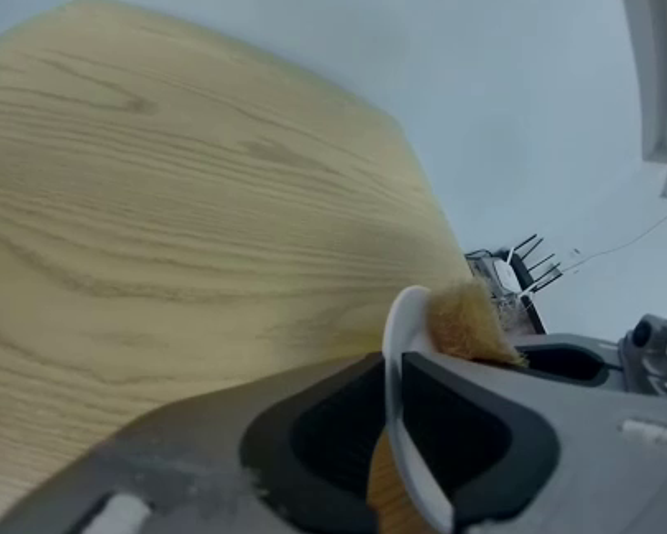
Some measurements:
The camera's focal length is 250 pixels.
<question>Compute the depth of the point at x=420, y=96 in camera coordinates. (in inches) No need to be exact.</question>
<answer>16</answer>
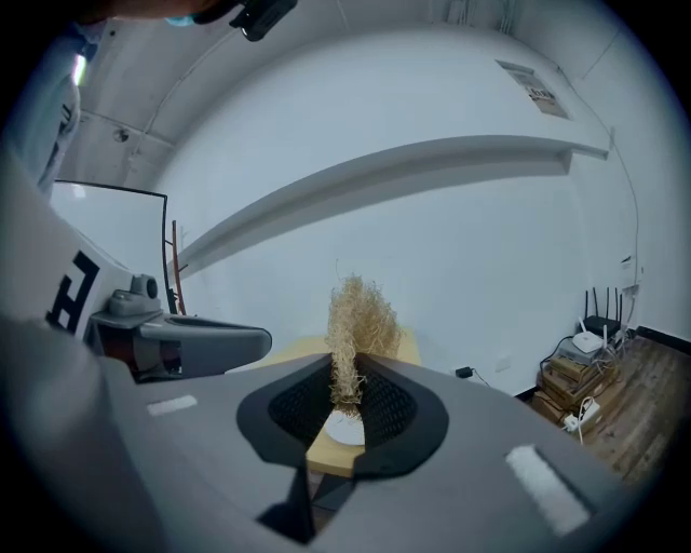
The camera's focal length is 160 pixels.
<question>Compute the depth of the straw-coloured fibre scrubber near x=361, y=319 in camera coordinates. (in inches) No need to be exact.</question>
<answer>4</answer>
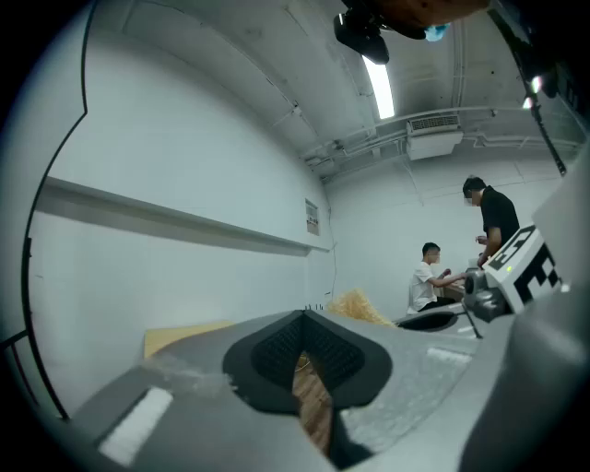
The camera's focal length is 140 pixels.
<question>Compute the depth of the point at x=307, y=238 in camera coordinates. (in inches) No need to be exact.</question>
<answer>76</answer>
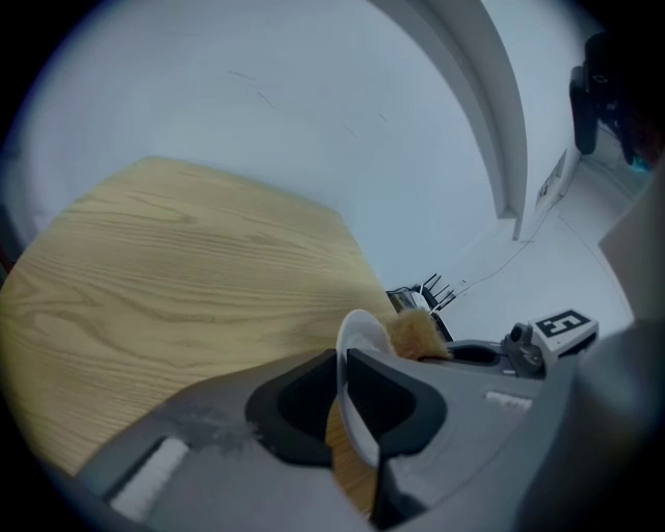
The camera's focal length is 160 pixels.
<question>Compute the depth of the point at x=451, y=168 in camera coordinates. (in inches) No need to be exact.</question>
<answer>20</answer>
